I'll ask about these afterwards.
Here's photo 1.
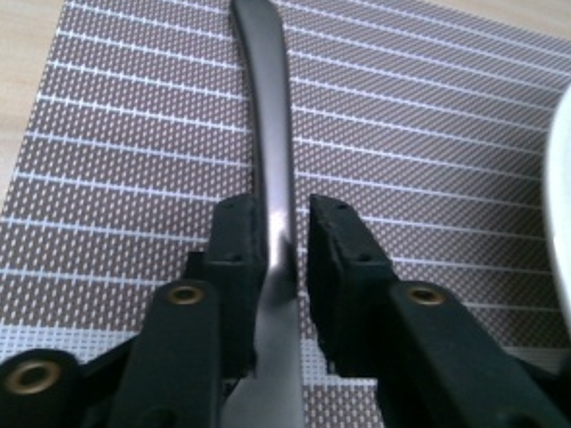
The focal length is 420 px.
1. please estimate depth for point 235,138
12.9 centimetres
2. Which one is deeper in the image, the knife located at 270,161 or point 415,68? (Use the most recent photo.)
point 415,68
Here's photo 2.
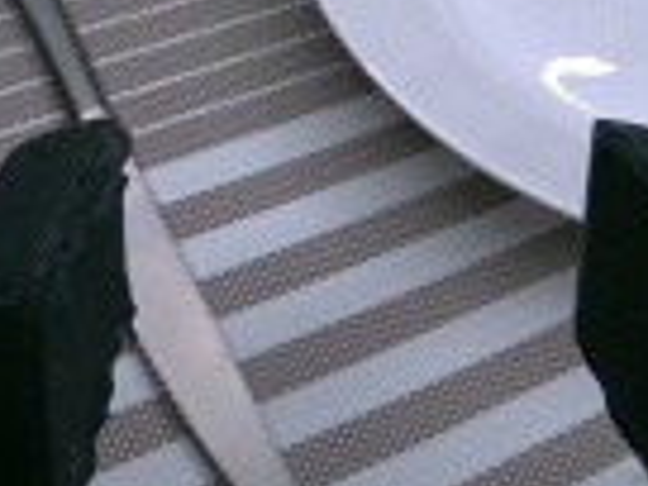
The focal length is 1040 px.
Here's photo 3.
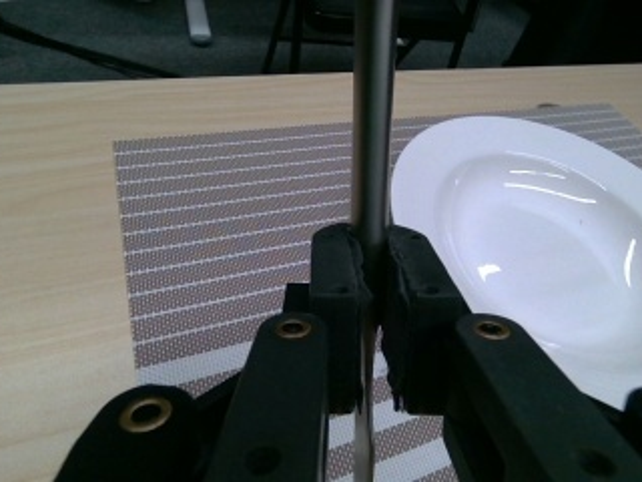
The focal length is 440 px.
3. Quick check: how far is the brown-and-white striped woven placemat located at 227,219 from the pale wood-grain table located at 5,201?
11.5 centimetres
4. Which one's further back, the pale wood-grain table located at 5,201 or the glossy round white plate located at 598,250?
the glossy round white plate
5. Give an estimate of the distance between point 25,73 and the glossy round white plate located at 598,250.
150.3 centimetres
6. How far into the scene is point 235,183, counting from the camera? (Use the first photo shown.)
11.6 centimetres
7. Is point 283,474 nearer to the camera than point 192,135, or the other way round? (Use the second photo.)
point 283,474
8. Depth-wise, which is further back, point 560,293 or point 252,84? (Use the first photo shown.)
point 252,84
